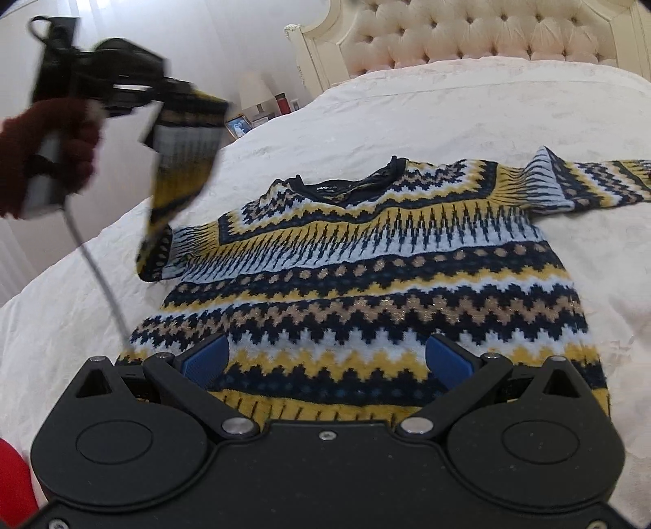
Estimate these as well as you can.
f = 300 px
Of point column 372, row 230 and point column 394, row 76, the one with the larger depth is point column 394, row 76.
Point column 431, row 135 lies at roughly 46.8 cm from the camera.
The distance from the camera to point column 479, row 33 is 78.1 cm.
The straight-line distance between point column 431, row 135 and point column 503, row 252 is 34.9 cm.
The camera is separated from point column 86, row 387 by 6.2 cm.
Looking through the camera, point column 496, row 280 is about 17.4 cm away.
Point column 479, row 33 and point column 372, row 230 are 112.0 cm apart.
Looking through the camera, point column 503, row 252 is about 20.0 cm away.
